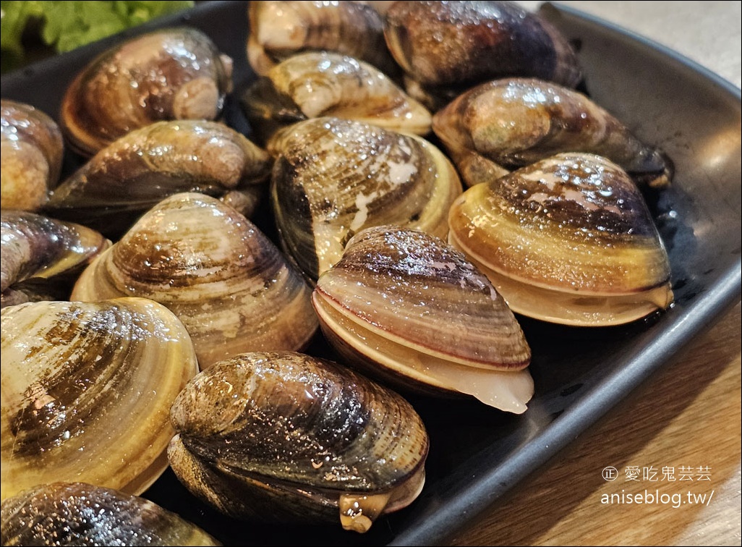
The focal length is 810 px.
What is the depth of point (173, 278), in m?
0.17
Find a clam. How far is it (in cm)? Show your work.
Pixel: (296, 441)
Endpoints: (172, 421), (424, 461)
Size in pixels = √((424 − 172)² + (461 − 421)²) = 255 px
True size ≈ 4.6 cm
Distance = focal length × true size ÷ size in pixels = 810 × 4.6 ÷ 255 = 14.6 cm
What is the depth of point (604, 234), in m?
0.18
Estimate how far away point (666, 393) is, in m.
0.19
